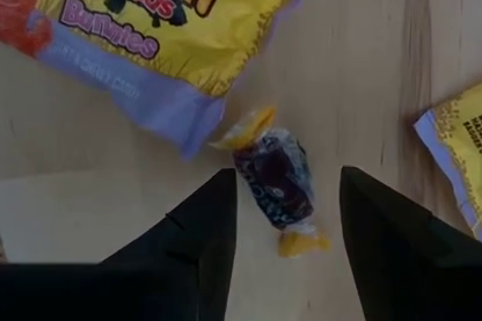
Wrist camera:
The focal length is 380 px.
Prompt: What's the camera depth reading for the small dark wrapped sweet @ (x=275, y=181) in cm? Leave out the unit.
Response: 10.7

